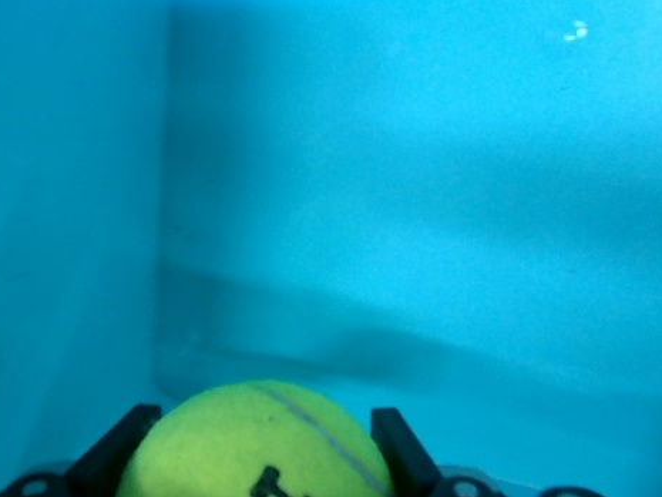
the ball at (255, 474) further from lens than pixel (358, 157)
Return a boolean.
False
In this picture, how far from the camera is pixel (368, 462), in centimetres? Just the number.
11.9
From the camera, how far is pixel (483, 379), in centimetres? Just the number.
18.9
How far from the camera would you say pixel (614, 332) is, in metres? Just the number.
0.176
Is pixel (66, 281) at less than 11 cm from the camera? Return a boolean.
False
